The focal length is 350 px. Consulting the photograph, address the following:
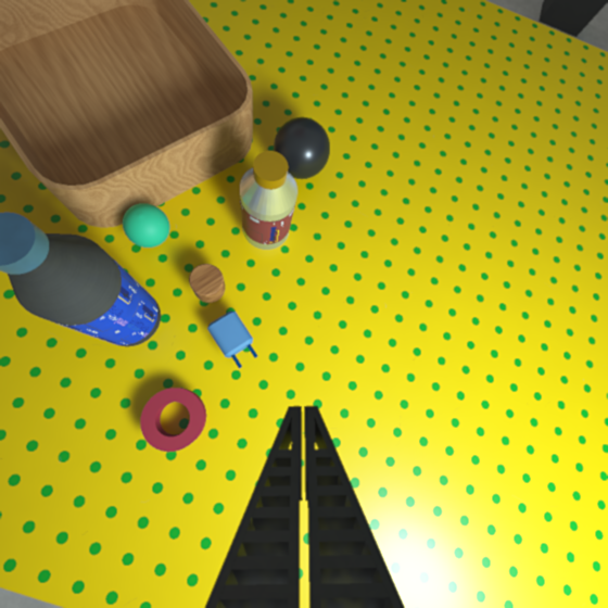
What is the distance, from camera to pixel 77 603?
12.00 inches

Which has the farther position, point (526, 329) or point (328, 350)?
point (526, 329)

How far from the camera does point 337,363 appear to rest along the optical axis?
1.273 ft

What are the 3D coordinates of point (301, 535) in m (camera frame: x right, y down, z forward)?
(-0.003, 0.226, 0.341)

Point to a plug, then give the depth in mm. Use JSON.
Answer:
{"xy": [231, 336], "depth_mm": 355}

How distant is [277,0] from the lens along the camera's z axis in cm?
50.6

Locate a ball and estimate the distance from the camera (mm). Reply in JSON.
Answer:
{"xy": [146, 225], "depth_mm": 352}

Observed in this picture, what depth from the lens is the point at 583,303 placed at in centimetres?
45.2

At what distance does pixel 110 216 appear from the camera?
371mm

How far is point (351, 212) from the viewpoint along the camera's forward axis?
43.7cm

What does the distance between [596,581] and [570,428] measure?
152 millimetres

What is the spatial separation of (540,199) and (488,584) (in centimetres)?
46.8

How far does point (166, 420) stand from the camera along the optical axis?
0.350 m

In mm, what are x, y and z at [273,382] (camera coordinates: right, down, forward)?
(-33, 84, 373)

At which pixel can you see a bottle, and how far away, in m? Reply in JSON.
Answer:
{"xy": [267, 201], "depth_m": 0.321}

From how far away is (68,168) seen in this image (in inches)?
15.64

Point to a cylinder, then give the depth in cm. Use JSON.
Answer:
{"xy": [207, 282], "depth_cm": 36.0}

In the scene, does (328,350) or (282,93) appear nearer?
(328,350)

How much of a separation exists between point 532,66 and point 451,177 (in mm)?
264

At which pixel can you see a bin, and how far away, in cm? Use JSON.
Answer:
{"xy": [119, 101], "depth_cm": 42.7}

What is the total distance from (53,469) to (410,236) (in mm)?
453

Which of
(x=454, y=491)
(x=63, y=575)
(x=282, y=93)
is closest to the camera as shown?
(x=63, y=575)
